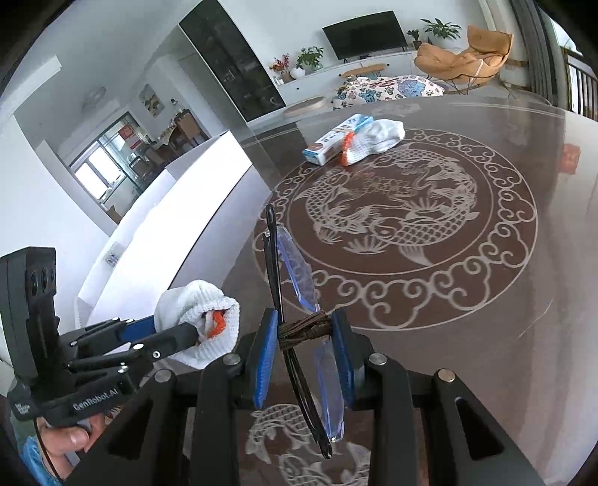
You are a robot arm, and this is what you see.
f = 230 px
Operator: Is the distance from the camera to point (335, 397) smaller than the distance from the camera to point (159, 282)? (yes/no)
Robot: Yes.
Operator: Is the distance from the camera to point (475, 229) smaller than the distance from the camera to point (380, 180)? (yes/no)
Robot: Yes.
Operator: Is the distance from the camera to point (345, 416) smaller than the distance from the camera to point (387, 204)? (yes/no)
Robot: Yes.
